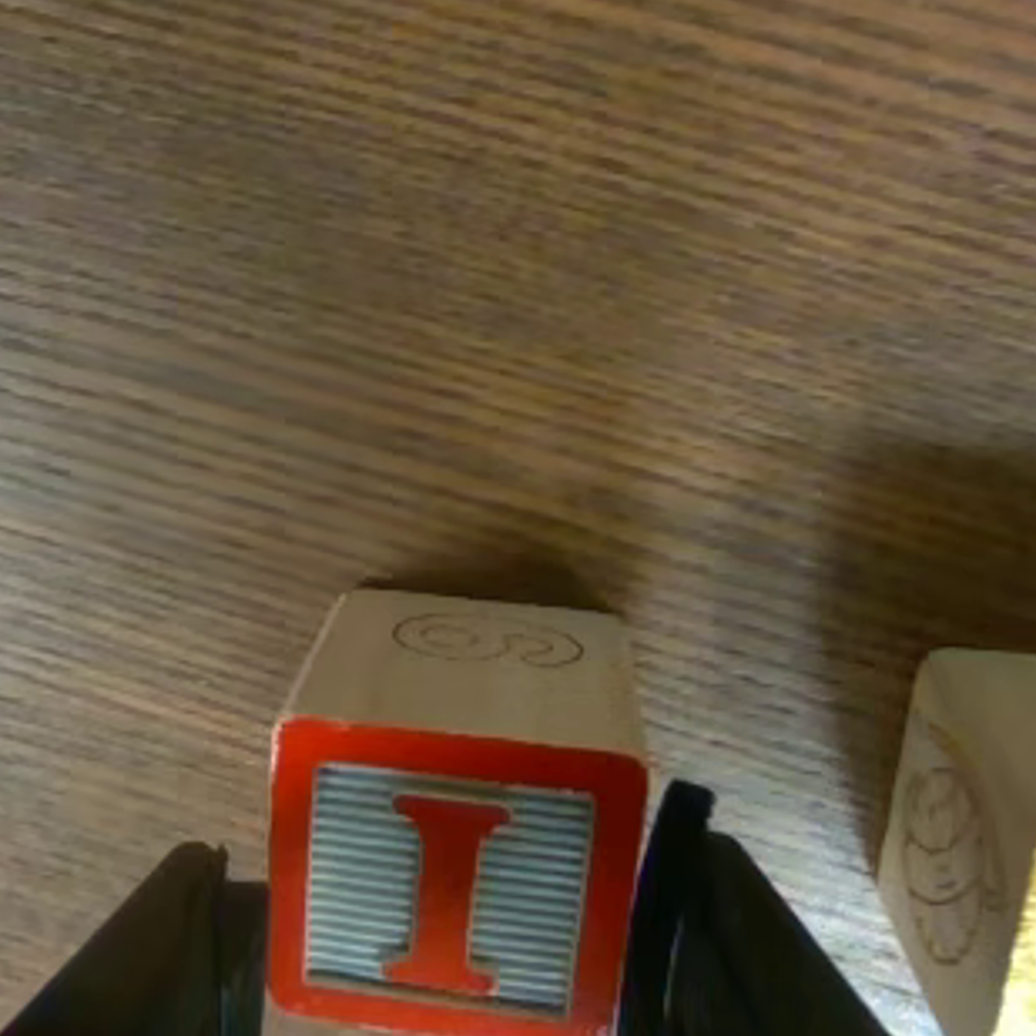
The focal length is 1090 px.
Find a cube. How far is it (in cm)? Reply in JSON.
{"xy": [454, 735], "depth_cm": 8.6}
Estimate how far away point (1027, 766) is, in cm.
8.8
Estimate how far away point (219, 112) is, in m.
0.11
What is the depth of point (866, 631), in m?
0.11
